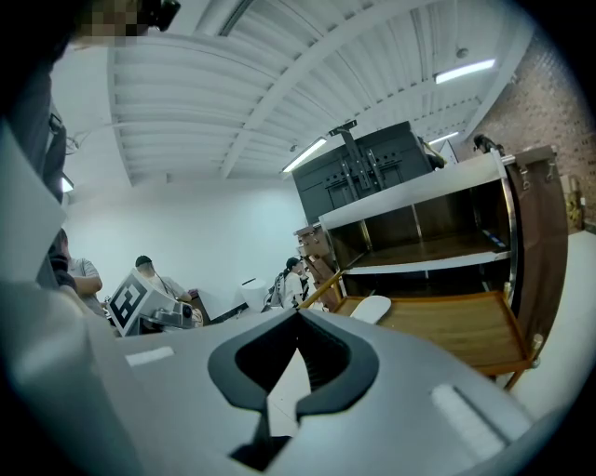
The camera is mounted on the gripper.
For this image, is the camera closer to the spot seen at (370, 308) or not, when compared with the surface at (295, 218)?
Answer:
yes
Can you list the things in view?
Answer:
In view are a dark gripper, a shelf unit, a wooden tray-like surface with a white object on it, the back of a large black screen, a few people, a black-and-white marker, and ceiling lights.
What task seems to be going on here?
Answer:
The gripper seems to be held near a shelf unit with a wooden tray-like surface, but the exact task isn't clear.
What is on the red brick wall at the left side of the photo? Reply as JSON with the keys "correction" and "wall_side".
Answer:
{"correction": "The brick-like wall is on the right side of the photo, not the left.", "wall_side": "right"}
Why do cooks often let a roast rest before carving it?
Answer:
Resting helps the meat hold on to more of its juices when it is cut.
